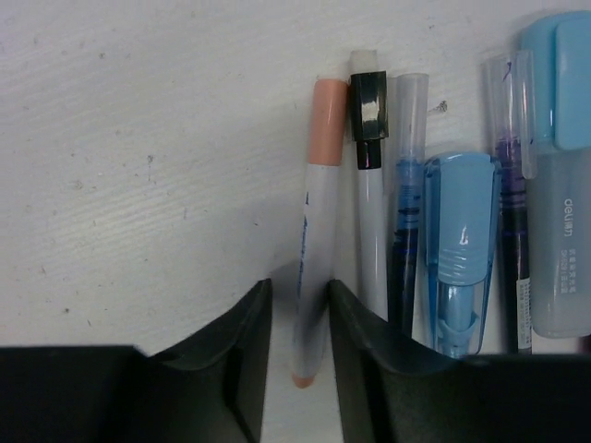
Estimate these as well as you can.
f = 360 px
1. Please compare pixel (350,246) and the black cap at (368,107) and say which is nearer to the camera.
black cap at (368,107)
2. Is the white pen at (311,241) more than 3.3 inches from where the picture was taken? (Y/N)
Y
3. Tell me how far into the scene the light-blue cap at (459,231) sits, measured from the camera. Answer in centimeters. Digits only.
13.3
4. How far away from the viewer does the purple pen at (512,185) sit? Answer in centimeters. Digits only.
13.3
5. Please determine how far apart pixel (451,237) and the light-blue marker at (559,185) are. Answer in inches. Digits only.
1.7
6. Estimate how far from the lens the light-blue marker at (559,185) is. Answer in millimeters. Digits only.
129
